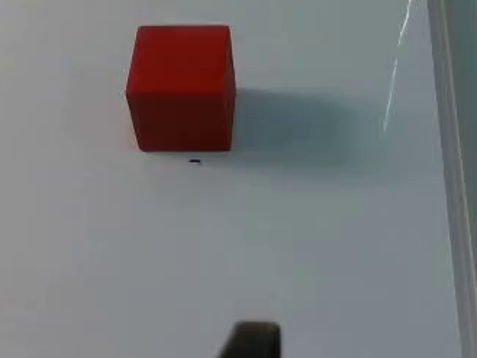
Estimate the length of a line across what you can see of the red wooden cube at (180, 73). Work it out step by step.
True size ≈ 6.7 cm
Endpoints: (180, 25), (180, 151)
Apparent size = 151 − 25 = 126 px
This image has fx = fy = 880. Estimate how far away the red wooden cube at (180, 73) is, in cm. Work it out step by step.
Distance from the camera = focal length × true size / apparent size = 880 × 6.7 / 126 = 46.8 cm
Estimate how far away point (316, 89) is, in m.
0.508
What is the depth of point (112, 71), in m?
0.519
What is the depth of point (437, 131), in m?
0.486
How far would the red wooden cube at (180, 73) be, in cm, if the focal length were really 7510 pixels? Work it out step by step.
Distance from the camera = focal length × true size / apparent size = 7510 × 6.7 / 126 = 399.3 cm
